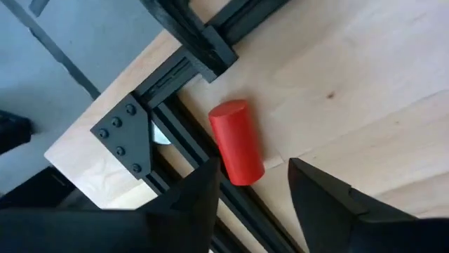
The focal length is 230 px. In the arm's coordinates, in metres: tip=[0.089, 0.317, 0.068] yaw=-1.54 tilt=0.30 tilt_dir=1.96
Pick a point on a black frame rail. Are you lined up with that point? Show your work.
Black frame rail: at (205, 56)
Spot straight below the gripper: (266, 113)
Gap right in the picture ~ -0.035 m
Gap up in the picture ~ 0.045 m
Picture right, in the arm's axes = (cos(yaw), sin(yaw)) = (cos(-1.54), sin(-1.54)) = (0.031, -1.000)
Picture up, in the arm's axes = (-sin(yaw), cos(yaw)) = (1.000, 0.031)
Move = gap right * picture right + gap up * picture up = -0.035 * (0.031, -1.000) + 0.045 * (1.000, 0.031) = (0.044, 0.036) m
New position = tip + move = (0.089, 0.317) + (0.044, 0.036) = (0.133, 0.353) m
Length of the move = sqrt(0.044**2 + 0.036**2) = 0.057 m
Lined up (within 0.02 m)? 0.057 >= 0.02, so no
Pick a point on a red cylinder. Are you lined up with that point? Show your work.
Red cylinder: at (229, 117)
Spot straight below the gripper: (266, 113)
Gap right in the picture ~ -0.022 m
Gap up in the picture ~ 0.005 m
Picture right, in the arm's axes = (cos(yaw), sin(yaw)) = (cos(-1.54), sin(-1.54)) = (0.031, -1.000)
Picture up, in the arm's axes = (-sin(yaw), cos(yaw)) = (1.000, 0.031)
Move = gap right * picture right + gap up * picture up = -0.022 * (0.031, -1.000) + 0.005 * (1.000, 0.031) = (0.004, 0.022) m
New position = tip + move = (0.089, 0.317) + (0.004, 0.022) = (0.093, 0.339) m
Length of the move = sqrt(0.004**2 + 0.022**2) = 0.022 m
Lined up (within 0.02 m)? 0.022 >= 0.02, so no
